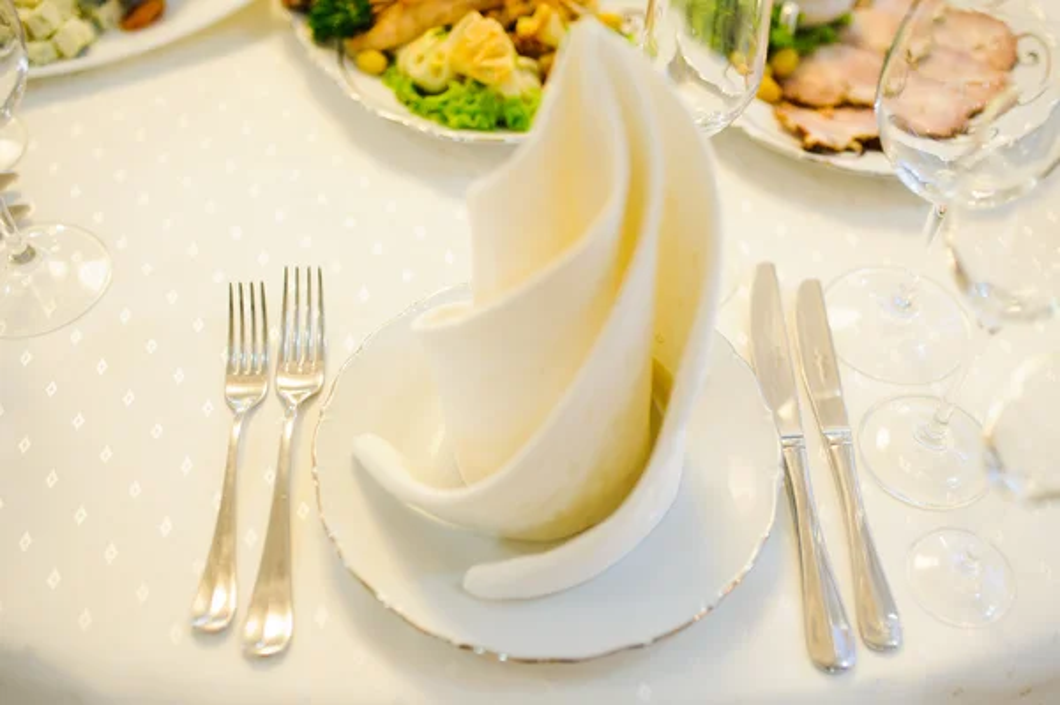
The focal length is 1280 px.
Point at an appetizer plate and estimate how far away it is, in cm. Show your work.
Pixel: (575, 614)
Edge pixels: (317, 490), (762, 539)
Apparent span = √((762 - 317)² + (539 - 490)²) = 448 px
Physical span ≈ 21.5 cm
Depth = focal length · physical span / apparent span = 1280 · 21.5 / 448 = 61.4 cm
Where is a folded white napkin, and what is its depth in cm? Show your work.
Pixel: (576, 329)
Edge pixels: (513, 594), (635, 53)
Apparent span = √((635 - 513)² + (594 - 53)²) = 555 px
Physical span ≈ 23.8 cm
Depth = focal length · physical span / apparent span = 1280 · 23.8 / 555 = 54.9 cm
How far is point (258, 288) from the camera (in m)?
0.782
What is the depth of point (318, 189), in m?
0.852
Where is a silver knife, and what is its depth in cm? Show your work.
Pixel: (801, 490)
Edge pixels: (758, 267), (836, 670)
Apparent span = √((836 - 758)² + (670 - 267)²) = 410 px
Physical span ≈ 21.4 cm
Depth = focal length · physical span / apparent span = 1280 · 21.4 / 410 = 66.8 cm
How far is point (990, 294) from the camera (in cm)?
63.8
